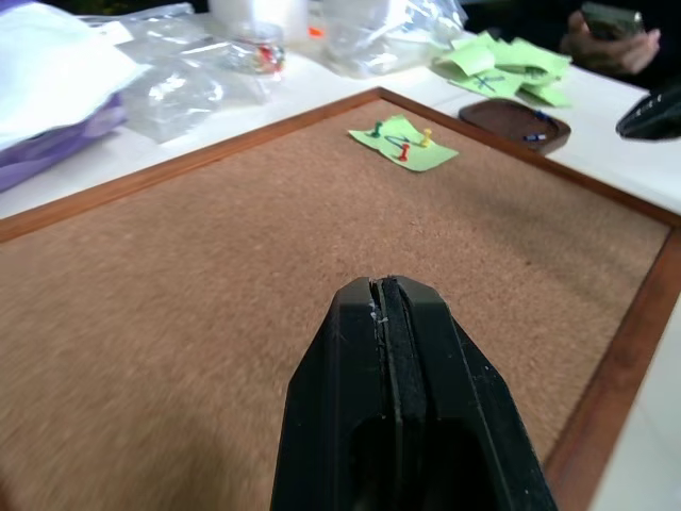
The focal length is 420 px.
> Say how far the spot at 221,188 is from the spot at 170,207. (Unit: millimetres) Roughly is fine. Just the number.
36
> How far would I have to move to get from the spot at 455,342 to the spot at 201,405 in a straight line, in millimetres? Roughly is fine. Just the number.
126
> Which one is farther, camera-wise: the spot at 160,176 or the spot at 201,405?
spot at 160,176
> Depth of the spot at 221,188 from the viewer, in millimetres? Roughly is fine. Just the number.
279
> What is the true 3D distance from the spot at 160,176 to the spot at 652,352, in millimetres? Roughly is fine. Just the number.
303
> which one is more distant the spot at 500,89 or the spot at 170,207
spot at 500,89
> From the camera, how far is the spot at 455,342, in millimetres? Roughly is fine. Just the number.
69
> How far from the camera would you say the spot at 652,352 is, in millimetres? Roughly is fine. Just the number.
201
